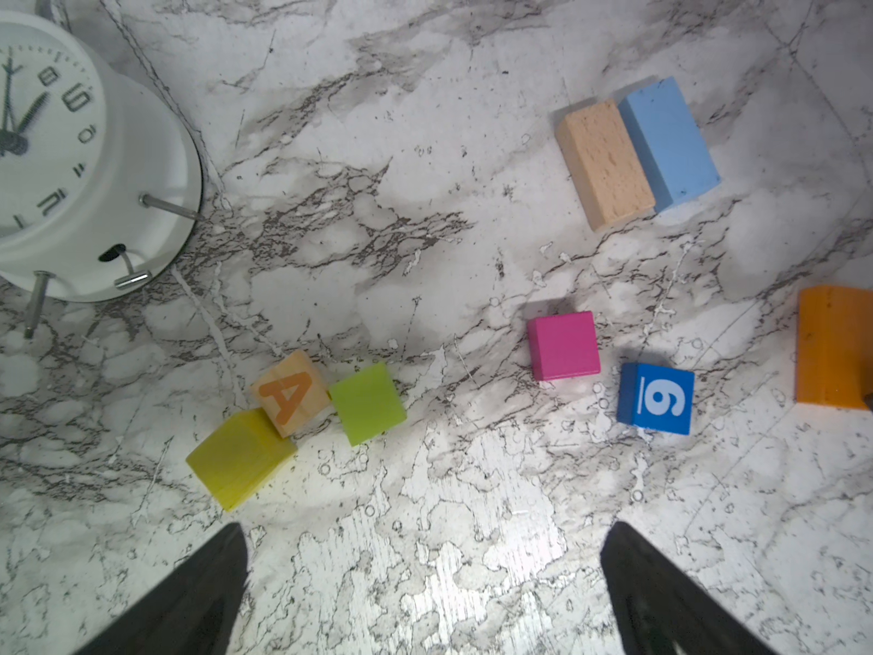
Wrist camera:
what in-plane offset gets the end effector aligned with the tan block at x=611, y=185 in the wrist cam view
Round it. Don't use digits.
=> Right by ten centimetres; up by seven centimetres.
To center the gripper on the yellow cube at x=237, y=458, go left or right?
=> Left.
Work out how far the gripper fingertips are from the green cube at x=364, y=397. Round it. Don't use digits.
=> Nine centimetres.
In camera terms, does the TCP go up or down to point at the white round clock?
=> Up.
Distance the end effector must still advance to come level with the tan block at x=611, y=185? Round it. Don't use digits.
=> Fourteen centimetres.
